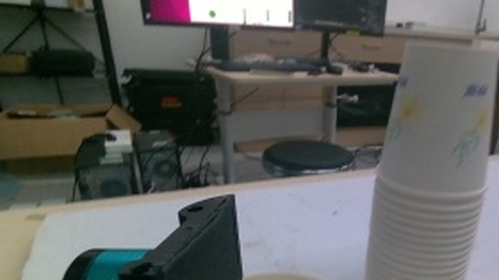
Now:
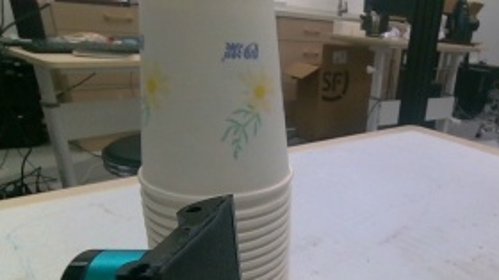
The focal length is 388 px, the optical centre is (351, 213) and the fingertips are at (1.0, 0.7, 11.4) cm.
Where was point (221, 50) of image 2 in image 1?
[463, 90]
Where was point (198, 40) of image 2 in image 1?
[449, 83]
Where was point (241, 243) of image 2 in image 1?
[444, 232]
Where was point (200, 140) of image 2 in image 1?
[436, 152]
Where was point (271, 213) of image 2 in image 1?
[472, 211]
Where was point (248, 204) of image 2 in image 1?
[459, 202]
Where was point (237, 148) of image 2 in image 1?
[460, 160]
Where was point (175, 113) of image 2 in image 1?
[422, 132]
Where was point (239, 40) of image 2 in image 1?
[477, 83]
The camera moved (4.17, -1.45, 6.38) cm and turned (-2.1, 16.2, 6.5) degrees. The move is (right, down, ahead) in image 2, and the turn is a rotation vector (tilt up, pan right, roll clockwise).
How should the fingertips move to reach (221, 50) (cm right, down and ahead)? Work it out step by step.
Match in image 1: (463, 90)
Lens distortion: small
Corrected for the turn = (463, 90) rotated by (2.1, -16.2, -6.5) degrees = (336, 73)
Disparity in x = 336 - 221 = 115 px
Pixels from centre = 336 - 351 = -15 px
Depth = (focal length * move right - pixels from centre * move ahead) / disparity = (388 * 4.17 - (-15) * 6.38) / 115 = (1617.96 - (-95.7)) / 115 = 1713.66 / 115 = 14.9 cm
Right of the camera = (x - centre x) * depth / focal length = (221 - 351) * 14.9 / 388 = -5.0 cm
Down from the camera = (y - centre y) * depth / focal length = (50 - 213) * 14.9 / 388 = -6.3 cm
From the fingertips = (right, down, depth) - fingertips = (-5.0, -6.3, 14.9) - (1.0, 0.7, 11.4) = (-6.0, -7.0, 3.5) cm
Between the fingers? no
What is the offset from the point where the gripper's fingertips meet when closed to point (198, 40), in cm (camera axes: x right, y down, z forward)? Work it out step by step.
Match in image 1: (449, 83)
Lens distortion: small
Corrected for the turn = (449, 83) rotated by (2.1, -16.2, -6.5) degrees = (322, 66)
Disparity in x = 322 - 198 = 124 px
Pixels from centre = 322 - 351 = -29 px
Depth = (focal length * move right - pixels from centre * move ahead) / disparity = (388 * 4.17 - (-29) * 6.38) / 124 = (1617.96 - (-185.02)) / 124 = 1802.98 / 124 = 14.5 cm
Right of the camera = (x - centre x) * depth / focal length = (198 - 351) * 14.5 / 388 = -5.7 cm
Down from the camera = (y - centre y) * depth / focal length = (40 - 213) * 14.5 / 388 = -6.5 cm
From the fingertips = (right, down, depth) - fingertips = (-5.7, -6.5, 14.5) - (1.0, 0.7, 11.4) = (-6.7, -7.2, 3.1) cm
Between the fingers? no
